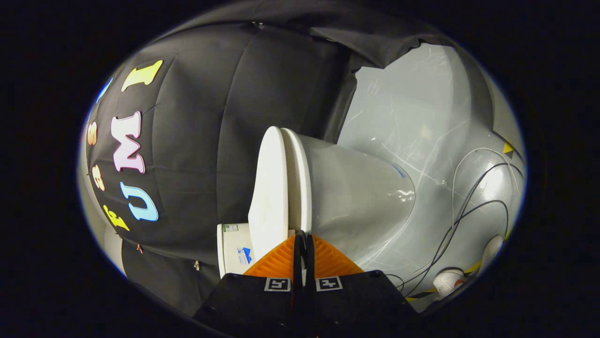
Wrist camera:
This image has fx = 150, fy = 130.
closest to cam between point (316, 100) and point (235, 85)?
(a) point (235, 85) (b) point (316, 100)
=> a
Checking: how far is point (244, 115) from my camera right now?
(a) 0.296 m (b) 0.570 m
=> b
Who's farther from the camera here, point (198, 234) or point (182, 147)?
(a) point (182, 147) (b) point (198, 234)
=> b
